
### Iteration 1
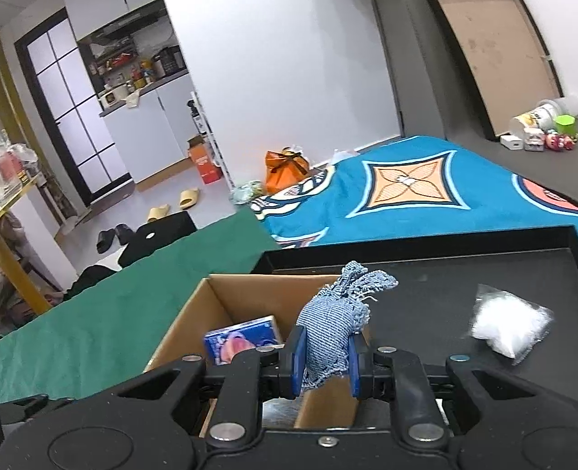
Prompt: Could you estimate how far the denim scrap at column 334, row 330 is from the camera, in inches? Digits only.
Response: 5


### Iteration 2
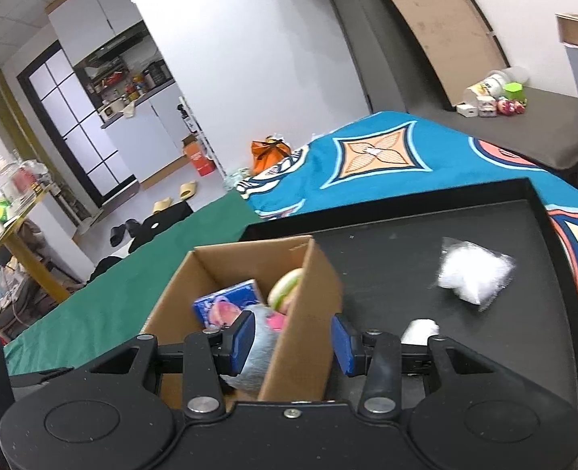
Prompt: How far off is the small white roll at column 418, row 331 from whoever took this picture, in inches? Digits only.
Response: 8

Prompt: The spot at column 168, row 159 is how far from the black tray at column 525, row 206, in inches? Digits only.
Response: 105

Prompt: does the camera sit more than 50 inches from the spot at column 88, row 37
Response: yep


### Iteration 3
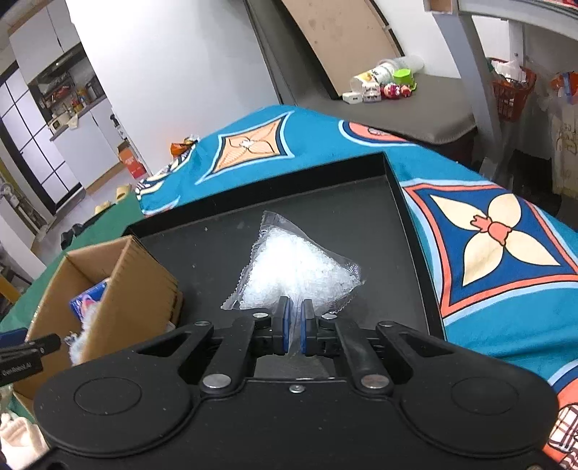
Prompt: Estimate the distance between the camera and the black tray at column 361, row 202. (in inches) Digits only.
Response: 11

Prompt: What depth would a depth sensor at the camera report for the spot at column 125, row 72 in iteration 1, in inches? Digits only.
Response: 96

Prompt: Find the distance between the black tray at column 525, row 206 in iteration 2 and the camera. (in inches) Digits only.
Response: 11

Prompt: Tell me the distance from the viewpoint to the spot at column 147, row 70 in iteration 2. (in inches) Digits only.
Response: 87

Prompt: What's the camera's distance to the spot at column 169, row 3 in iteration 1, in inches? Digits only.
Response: 44

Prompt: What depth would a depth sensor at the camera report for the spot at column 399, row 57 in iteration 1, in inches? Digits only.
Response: 54

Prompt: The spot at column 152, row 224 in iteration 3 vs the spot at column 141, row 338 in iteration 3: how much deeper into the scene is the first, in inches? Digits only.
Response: 7

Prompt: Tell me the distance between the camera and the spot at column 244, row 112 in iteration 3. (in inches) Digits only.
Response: 58

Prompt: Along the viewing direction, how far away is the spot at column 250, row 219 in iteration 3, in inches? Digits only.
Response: 13

